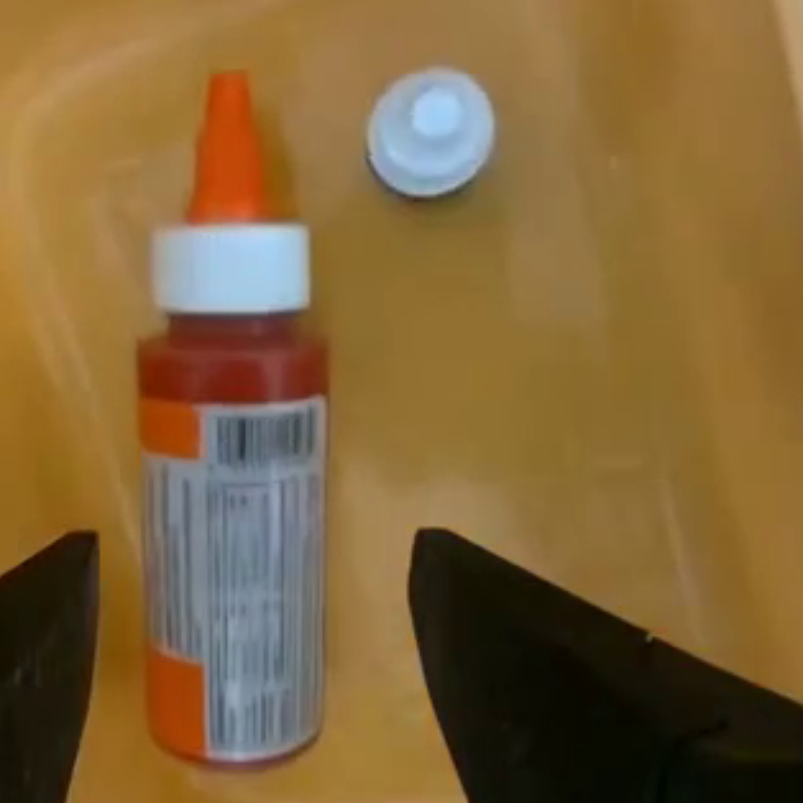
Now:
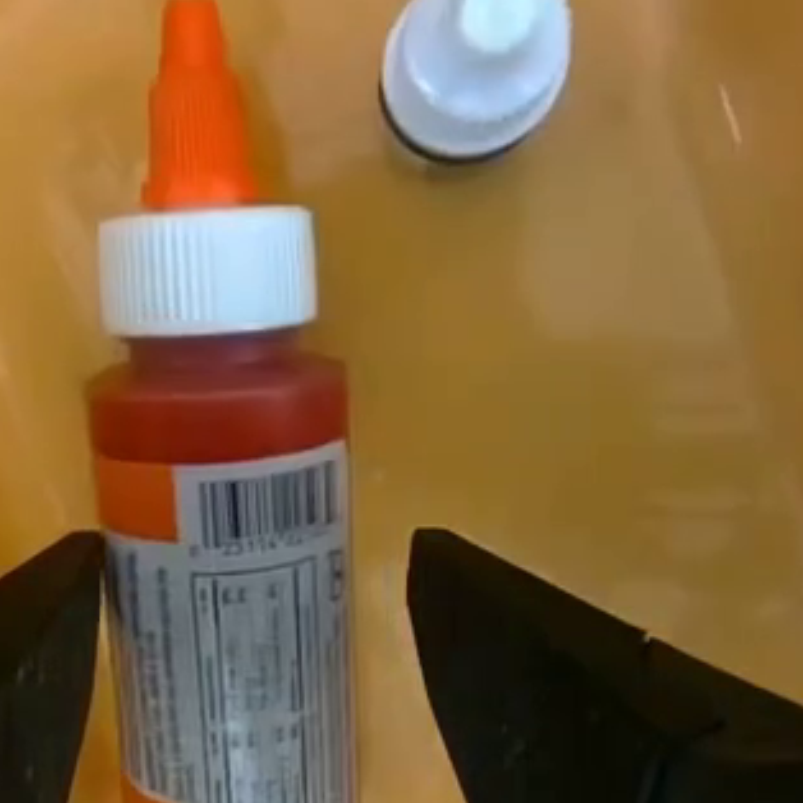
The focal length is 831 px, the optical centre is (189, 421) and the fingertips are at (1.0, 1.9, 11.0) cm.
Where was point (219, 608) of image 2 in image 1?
[226, 510]
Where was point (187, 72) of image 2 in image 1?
[224, 127]
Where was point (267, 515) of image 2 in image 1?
[265, 445]
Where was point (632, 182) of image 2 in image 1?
[544, 221]
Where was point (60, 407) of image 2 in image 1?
[114, 361]
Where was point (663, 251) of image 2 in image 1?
[565, 271]
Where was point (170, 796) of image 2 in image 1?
[182, 651]
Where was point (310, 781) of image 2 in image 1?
[286, 645]
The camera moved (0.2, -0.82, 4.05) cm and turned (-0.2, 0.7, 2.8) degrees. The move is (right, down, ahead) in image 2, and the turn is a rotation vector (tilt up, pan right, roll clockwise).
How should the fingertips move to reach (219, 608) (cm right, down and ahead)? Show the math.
In image 1: (226, 510)
Lens distortion: small
With the camera's turn undone = (226, 510) rotated by (0.2, -0.7, -2.8) degrees = (220, 505)
Shift in y = 505 - 608 = -103 px
Pixels from centre = 505 - 421 = 84 px
Depth = (focal length × move down - pixels from centre × move ahead) / shift = (831 × (-0.82) - 84 × 4.05) / (-103) = (-681.42 - 340.2) / (-103) = -1021.62 / (-103) = 9.9 cm
Right of the camera = (x - centre x) × depth / focal length = (219 - 189) × 9.9 / 831 = 0.4 cm
Down from the camera = (y - centre y) × depth / focal length = (608 - 421) × 9.9 / 831 = 2.2 cm
From the fingertips = (right, down, depth) - fingertips = (0.4, 2.2, 9.9) - (1.0, 1.9, 11.0) = (-0.6, 0.3, -1.1) cm
Between the fingers? yes
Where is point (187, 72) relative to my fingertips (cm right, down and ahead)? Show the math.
In image 1: (224, 127)
Lens distortion: small
With the camera's turn undone = (224, 127) rotated by (0.2, -0.7, -2.8) degrees = (199, 123)
Shift in y = 123 - 72 = 51 px
Pixels from centre = 123 - 421 = -298 px
Depth = (focal length × move down - pixels from centre × move ahead) / shift = (831 × (-0.82) - (-298) × 4.05) / 51 = (-681.42 - (-1206.9)) / 51 = 525.48 / 51 = 10.3 cm
Right of the camera = (x - centre x) × depth / focal length = (187 - 189) × 10.3 / 831 = 0.0 cm
Down from the camera = (y - centre y) × depth / focal length = (72 - 421) × 10.3 / 831 = -4.3 cm
From the fingertips = (right, down, depth) - fingertips = (0.0, -4.3, 10.3) - (1.0, 1.9, 11.0) = (-1.0, -6.2, -0.7) cm
Between the fingers? no
